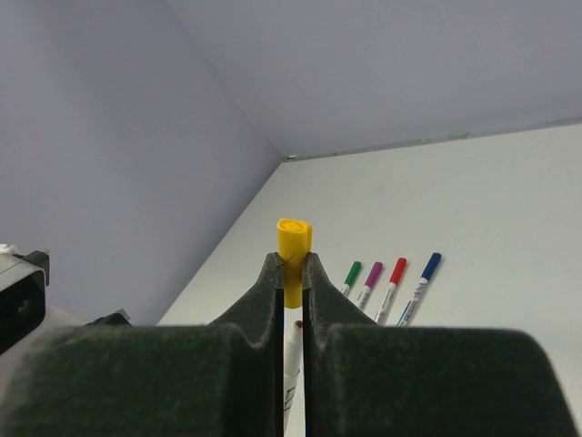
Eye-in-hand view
farther one between point (247, 110) and point (123, 116):
point (247, 110)
farther one between point (359, 28) and point (101, 336):
point (359, 28)
farther one between point (547, 176) and point (375, 34):
point (375, 34)
viewer distance to point (47, 228):
65 centimeters
